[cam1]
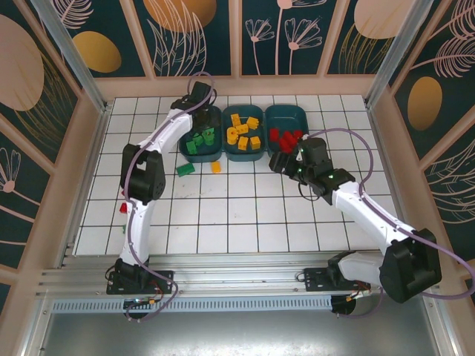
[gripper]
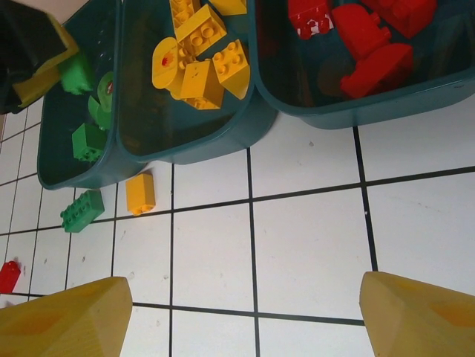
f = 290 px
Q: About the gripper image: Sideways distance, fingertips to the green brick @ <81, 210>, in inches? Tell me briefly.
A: 8.2 inches left, approximately.
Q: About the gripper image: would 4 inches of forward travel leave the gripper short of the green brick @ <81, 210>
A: yes
